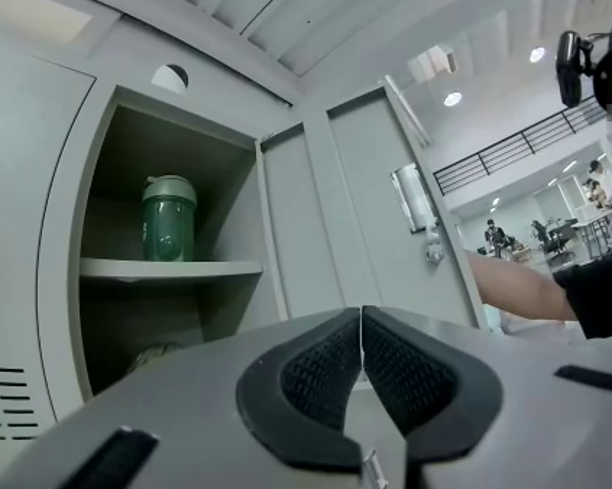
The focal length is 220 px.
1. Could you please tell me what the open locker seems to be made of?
Painted metal
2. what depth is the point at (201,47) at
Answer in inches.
The camera is 32.5 inches from the point at (201,47).
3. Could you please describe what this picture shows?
A gripper's dark fingertips point toward an open grey locker with a green bottle on its shelf, while a person's arm reaches in by the open door and a large bright room with a railed upper level is visible behind.
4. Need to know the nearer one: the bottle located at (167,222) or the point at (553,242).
The bottle located at (167,222), I think.
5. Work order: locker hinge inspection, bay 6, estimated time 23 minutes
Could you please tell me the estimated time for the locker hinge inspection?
The estimated time is 23 minutes.
